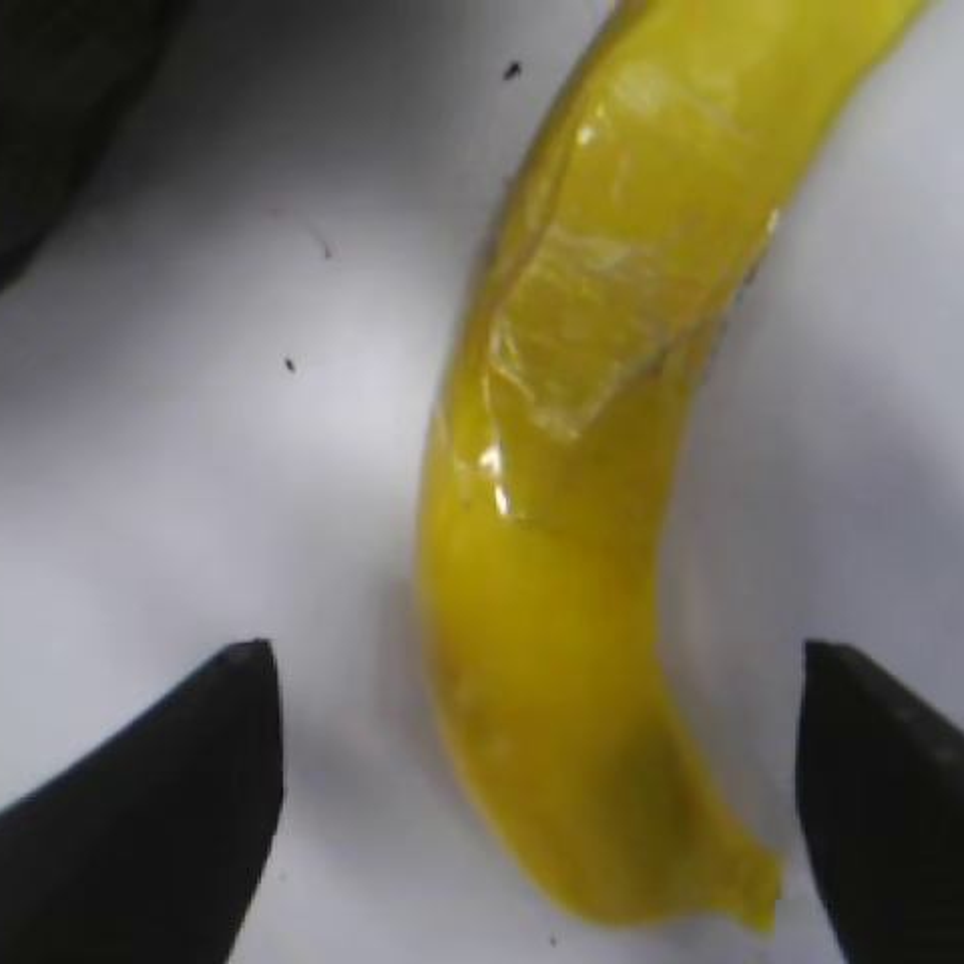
So how far away from us is the banana in this picture?
=> 13.6 centimetres.
Going by the picture from the wrist, should the gripper shift up or shift down to point at the banana?
=> Up.
What's the horizontal offset of the banana from the tool tip in this view?
=> 2.1 centimetres right.
